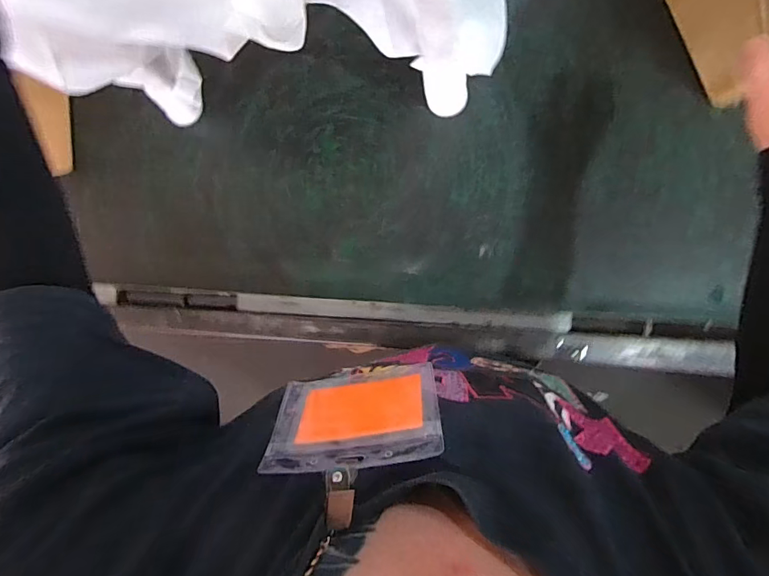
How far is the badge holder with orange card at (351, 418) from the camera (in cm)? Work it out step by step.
Endpoints: (257, 469), (444, 445)
Real size ≈ 11.6 cm
Size in pixels = √((444 − 257)² + (469 − 445)²) = 189 px
Focal length ≈ 440 px
Depth = focal length × real size / size in pixels = 440 × 11.6 / 189 = 27.0 cm
